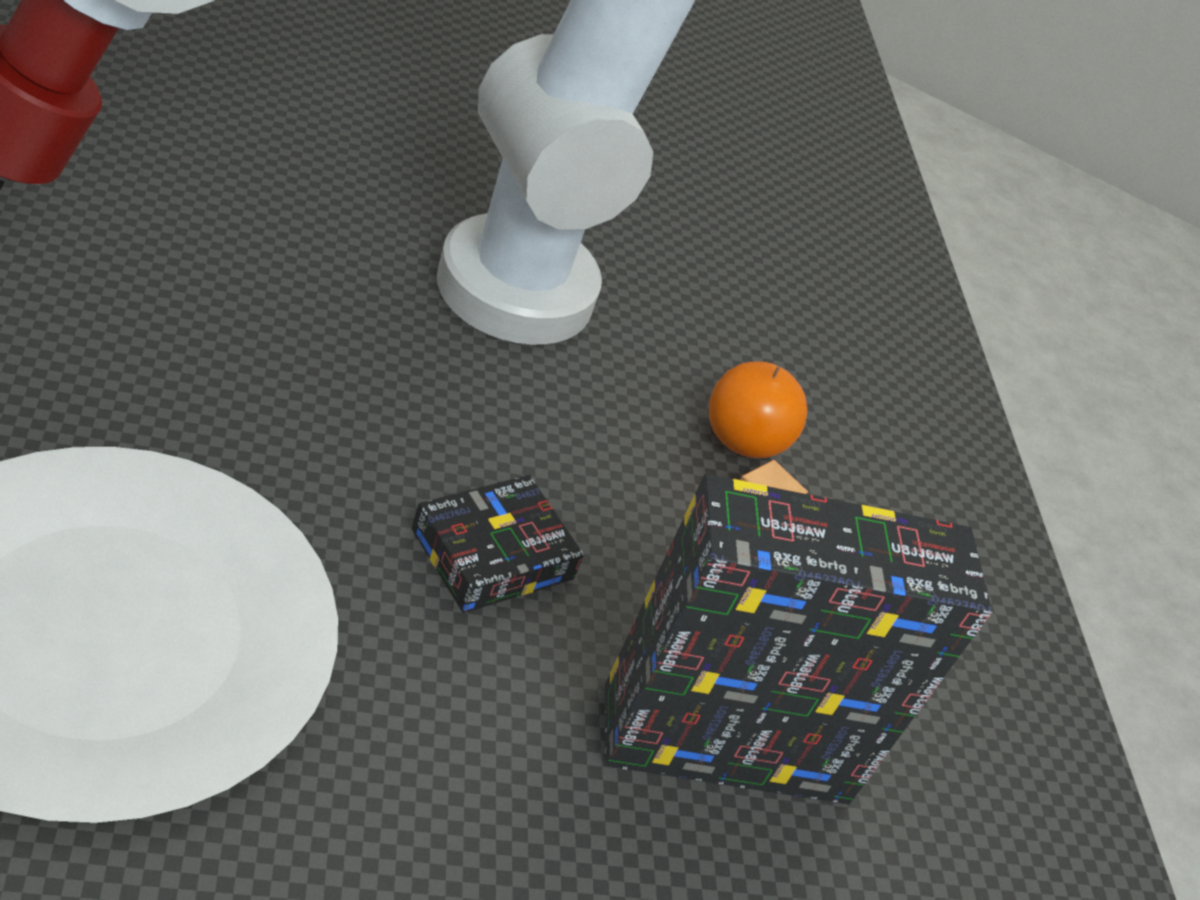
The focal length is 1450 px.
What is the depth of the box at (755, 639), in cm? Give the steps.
Physical span ≈ 17.6 cm
Edge pixels: (637, 616), (943, 677)
Apparent span = √((943 − 637)² + (677 − 616)²) = 312 px
Depth = focal length × physical span ÷ apparent span = 1450 × 17.6 ÷ 312 = 81.8 cm
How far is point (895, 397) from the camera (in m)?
1.21
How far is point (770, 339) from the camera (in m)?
1.21
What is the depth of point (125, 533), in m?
0.89
